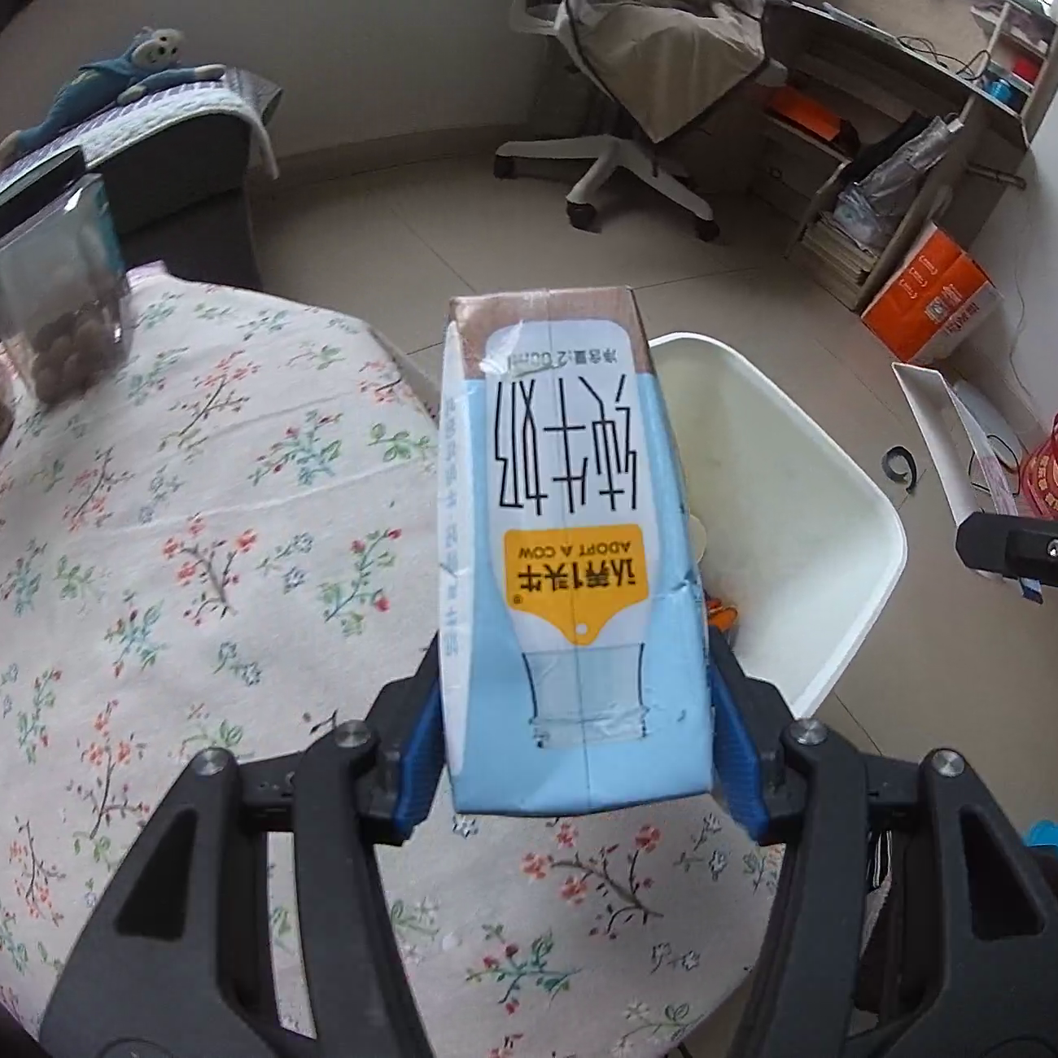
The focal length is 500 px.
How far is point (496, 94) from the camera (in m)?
0.996
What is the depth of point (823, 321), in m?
0.982
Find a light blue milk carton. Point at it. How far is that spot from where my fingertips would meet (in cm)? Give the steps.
Where the fingertips would meet: pixel (576, 642), depth ~ 13.1 cm
Light blue milk carton: pixel (574, 637), depth ~ 8.6 cm
Ahead = object depth - fingertip depth = 8.6 - 13.1 = -4.5 cm
Right of the fingertips ~ 0.0 cm
Down from the fingertips ~ -1.3 cm
Total distance = sqrt(ahead**2 + right**2 + down**2) = sqrt((-4.5)**2 + 0.0**2 + (-1.3)**2) = 4.7 cm
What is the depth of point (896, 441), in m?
0.803
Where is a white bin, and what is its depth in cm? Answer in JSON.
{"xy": [804, 538], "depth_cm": 36.2}
